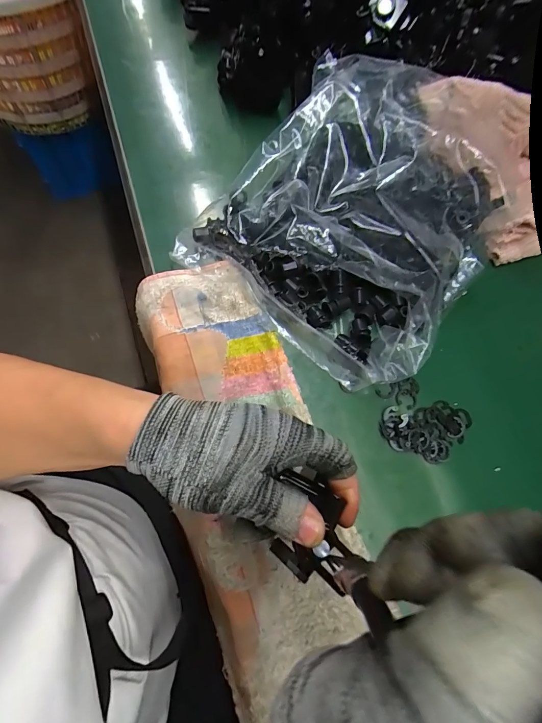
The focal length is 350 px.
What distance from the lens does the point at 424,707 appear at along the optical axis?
0.07 metres

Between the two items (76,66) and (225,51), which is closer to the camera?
(225,51)

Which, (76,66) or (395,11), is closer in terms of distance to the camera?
(395,11)

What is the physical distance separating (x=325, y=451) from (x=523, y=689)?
0.465 feet

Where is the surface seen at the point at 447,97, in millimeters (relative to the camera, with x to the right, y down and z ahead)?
(169, -253, 334)

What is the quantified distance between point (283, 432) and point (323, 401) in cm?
12.0

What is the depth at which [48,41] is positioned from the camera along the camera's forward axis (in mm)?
786

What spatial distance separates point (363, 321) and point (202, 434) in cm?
20.8

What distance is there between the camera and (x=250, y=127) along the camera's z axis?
1.394 feet

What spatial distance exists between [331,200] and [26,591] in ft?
1.19

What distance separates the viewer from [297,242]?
297 mm

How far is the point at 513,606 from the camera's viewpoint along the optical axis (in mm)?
80

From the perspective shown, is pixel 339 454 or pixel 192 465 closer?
pixel 192 465

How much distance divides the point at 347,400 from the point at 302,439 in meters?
0.13

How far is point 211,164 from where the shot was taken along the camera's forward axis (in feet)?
1.31

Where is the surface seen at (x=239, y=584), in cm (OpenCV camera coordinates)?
(-2.4, 17.0, 26.5)

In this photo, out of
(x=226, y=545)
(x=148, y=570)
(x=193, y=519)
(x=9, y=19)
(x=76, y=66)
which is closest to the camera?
(x=226, y=545)

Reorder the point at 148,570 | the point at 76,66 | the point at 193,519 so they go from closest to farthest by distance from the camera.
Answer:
the point at 148,570
the point at 193,519
the point at 76,66

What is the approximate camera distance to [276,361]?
12.58 inches

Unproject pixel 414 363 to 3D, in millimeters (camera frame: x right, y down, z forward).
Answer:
(133, 2, 323)

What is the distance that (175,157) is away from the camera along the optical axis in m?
0.40

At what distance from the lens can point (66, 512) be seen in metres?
0.29

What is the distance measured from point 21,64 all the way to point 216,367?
97.2 centimetres
